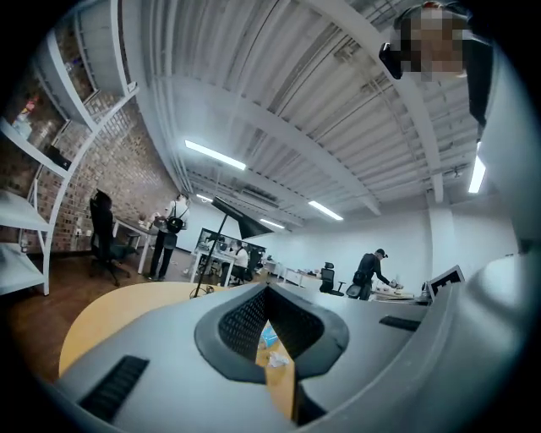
Query: How far does the camera sit from the point at (174, 158)? Round it.
Result: Depth: 2.7 metres.
Query: how about the point at (348, 271), is it farther than 1.5 metres from the camera
Yes or no?
Result: Yes
Query: How much farther into the scene does the point at (189, 246) lie than the point at (376, 221)? Round it.
Result: Roughly 2.1 metres.
Query: Does the point at (352, 188) lie farther from the camera than the point at (315, 276)? Yes or no?
Result: No
Query: How far into the scene is the point at (292, 156), counting from the camera? Round it.
Result: Roughly 2.5 metres from the viewpoint.
Query: The point at (352, 188) to the point at (292, 156), how far? Round it.
Result: I'd say 1.4 metres.
